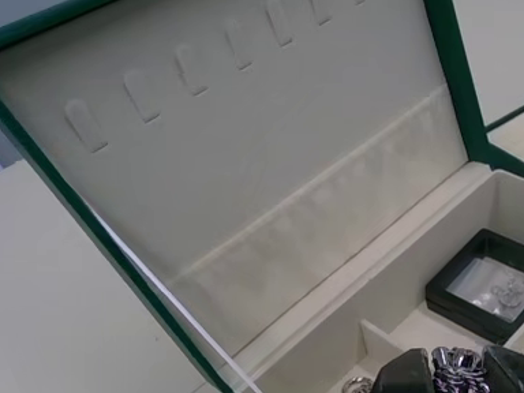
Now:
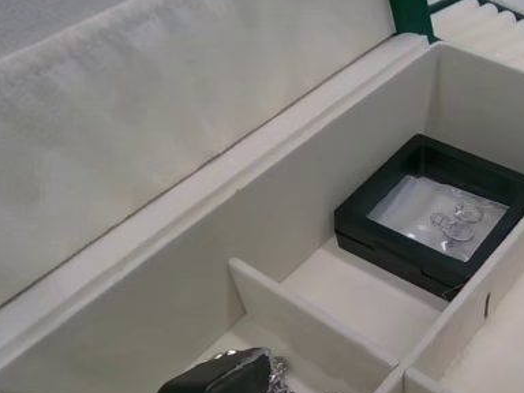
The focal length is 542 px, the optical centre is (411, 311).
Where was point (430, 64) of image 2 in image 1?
[491, 185]
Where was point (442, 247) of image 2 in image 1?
[497, 311]
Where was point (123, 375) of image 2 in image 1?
[302, 389]
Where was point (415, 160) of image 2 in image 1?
[481, 246]
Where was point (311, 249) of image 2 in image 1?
[409, 310]
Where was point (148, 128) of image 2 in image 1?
[318, 245]
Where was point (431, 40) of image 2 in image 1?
[493, 168]
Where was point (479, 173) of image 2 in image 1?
out of view
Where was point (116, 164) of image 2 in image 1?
[301, 266]
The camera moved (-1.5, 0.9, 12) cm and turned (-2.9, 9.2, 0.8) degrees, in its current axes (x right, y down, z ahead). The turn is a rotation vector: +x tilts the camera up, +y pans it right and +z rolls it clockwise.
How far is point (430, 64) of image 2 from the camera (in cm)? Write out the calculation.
In image 1: (491, 185)
Lens distortion: small
Corrected for the turn = (491, 185) rotated by (2.9, -9.2, -0.8) degrees = (402, 157)
Disparity in y = 157 − 64 = 93 px
Pixels from centre = 157 − 311 = -154 px
Depth = (focal length × move down − pixels from centre × move ahead) ÷ disparity = (542 × 0.9 − (-154) × 12) ÷ 93 = (487.8 − (-1848)) ÷ 93 = 2335.8 ÷ 93 = 25.1 cm
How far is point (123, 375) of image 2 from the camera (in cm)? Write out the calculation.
In image 1: (302, 389)
Lens distortion: small
Corrected for the turn = (302, 389) rotated by (2.9, -9.2, -0.8) degrees = (210, 366)
Disparity in x = 210 − 123 = 87 px
Pixels from centre = 210 − 411 = -201 px
Depth = (focal length × move right − pixels from centre × move ahead) ÷ disparity = (542 × (-1.5) − (-201) × 12) ÷ 87 = (-813 − (-2412)) ÷ 87 = 1599 ÷ 87 = 18.4 cm
